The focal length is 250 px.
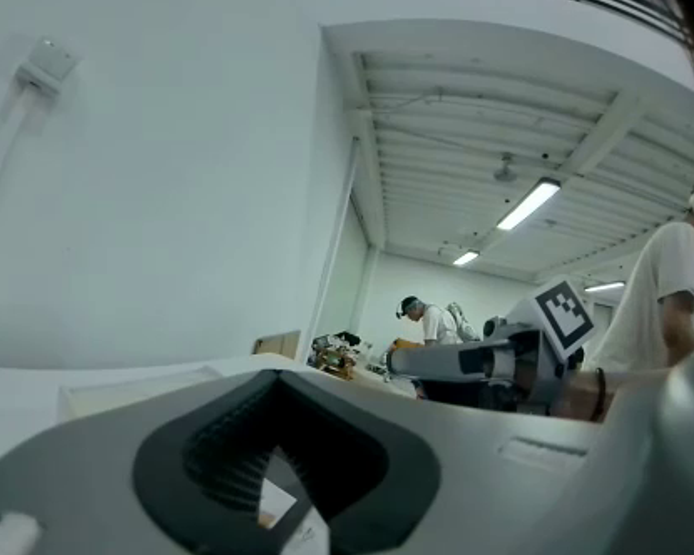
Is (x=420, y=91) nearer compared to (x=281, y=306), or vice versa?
(x=281, y=306)

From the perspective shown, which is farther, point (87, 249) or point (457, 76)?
point (457, 76)

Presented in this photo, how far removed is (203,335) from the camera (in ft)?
2.49

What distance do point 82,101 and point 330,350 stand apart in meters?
2.56

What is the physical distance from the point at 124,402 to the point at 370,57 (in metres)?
2.22

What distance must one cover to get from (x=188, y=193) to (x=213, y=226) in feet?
0.50

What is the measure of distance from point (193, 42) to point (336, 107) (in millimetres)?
1345

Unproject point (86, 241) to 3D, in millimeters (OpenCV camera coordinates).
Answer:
(-494, -56, 315)

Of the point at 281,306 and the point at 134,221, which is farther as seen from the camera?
the point at 281,306

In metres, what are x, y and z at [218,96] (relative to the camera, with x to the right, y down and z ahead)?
(-0.345, -0.528, 0.546)

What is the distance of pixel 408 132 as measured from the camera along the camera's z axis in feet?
7.46

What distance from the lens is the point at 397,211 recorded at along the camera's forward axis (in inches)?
169.03

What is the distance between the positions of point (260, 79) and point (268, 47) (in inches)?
6.22

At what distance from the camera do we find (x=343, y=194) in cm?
213.6

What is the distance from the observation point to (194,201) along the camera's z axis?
1.914ft

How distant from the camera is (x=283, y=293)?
1.37 m

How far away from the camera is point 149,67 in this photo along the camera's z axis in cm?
32.0

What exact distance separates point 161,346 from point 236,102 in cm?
80.0

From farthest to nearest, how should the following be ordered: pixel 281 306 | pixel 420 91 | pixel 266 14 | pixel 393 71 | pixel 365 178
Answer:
1. pixel 365 178
2. pixel 420 91
3. pixel 393 71
4. pixel 281 306
5. pixel 266 14

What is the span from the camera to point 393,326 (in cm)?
563.9

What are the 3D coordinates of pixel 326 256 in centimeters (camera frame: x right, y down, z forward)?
(-16.0, -17.0, 206.9)

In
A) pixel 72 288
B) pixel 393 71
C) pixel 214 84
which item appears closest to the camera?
pixel 72 288

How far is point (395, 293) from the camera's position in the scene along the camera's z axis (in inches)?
225.35
